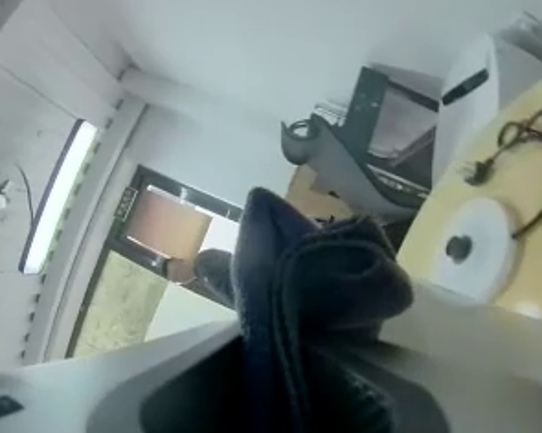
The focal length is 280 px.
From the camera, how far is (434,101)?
117.6 cm

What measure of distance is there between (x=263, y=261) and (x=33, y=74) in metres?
2.310

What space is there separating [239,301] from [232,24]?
4.994 ft

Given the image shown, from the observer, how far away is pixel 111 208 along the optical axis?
2630mm

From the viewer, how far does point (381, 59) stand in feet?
3.546

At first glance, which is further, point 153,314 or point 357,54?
point 153,314

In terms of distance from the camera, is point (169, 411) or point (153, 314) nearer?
point (169, 411)

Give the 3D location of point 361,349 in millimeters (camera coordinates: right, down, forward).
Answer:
(30, 46, 89)

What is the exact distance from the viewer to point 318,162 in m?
1.245

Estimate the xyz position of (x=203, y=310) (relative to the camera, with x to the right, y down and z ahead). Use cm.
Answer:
(-68.2, 96.3, 272.1)

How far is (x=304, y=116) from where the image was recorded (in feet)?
6.313

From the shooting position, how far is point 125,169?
2.623 metres

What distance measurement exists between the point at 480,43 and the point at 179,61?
189.6 centimetres

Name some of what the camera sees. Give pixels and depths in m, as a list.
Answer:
- dark blue cloth (296, 287): 0.099 m

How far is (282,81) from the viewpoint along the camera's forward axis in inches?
62.58

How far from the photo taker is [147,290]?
9.016 ft

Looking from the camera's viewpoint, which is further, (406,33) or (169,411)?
(406,33)

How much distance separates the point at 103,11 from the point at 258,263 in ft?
7.405
